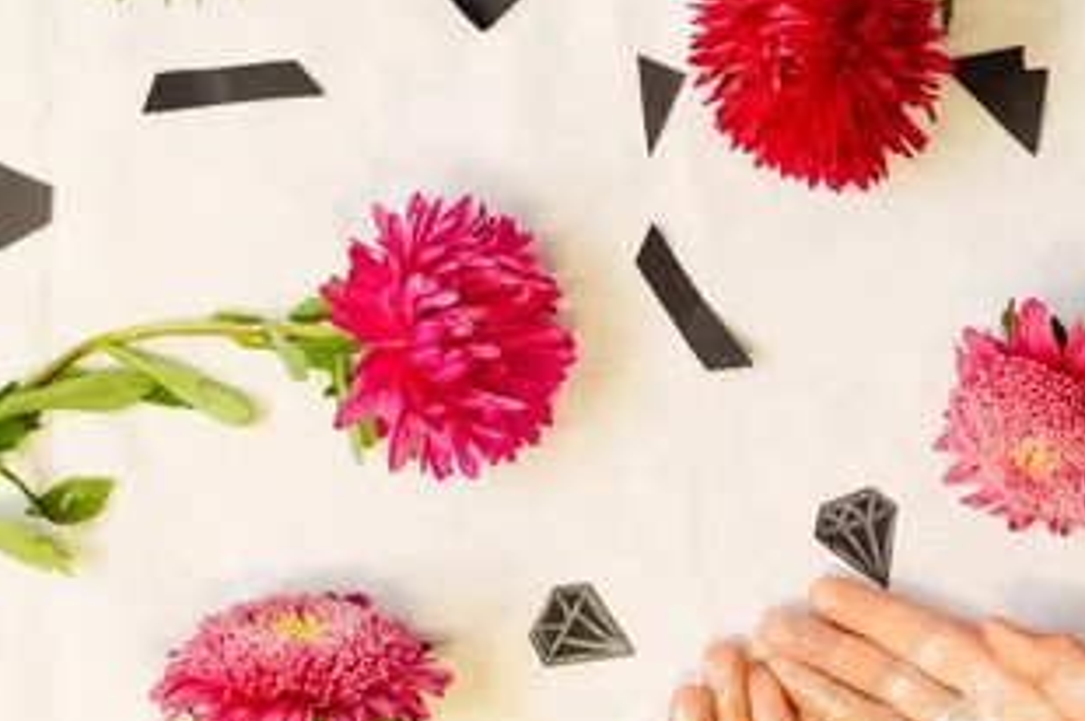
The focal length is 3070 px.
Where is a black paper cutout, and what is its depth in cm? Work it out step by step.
Position in the image: (229, 85)
Edge pixels: (145, 99), (309, 78)
Apparent span = √((309 - 145)² + (99 - 78)²) = 165 px
True span ≈ 5.2 cm
Distance = focal length × true span / apparent span = 3070 × 5.2 / 165 = 96.8 cm
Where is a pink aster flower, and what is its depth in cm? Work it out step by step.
Position in the image: (299, 673)
Edge pixels: (155, 687), (449, 673)
Apparent span = √((449 - 155)² + (687 - 673)²) = 294 px
True span ≈ 8.9 cm
Distance = focal length × true span / apparent span = 3070 × 8.9 / 294 = 92.9 cm
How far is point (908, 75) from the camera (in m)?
0.94
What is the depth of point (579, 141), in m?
0.97
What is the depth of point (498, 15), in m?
0.97
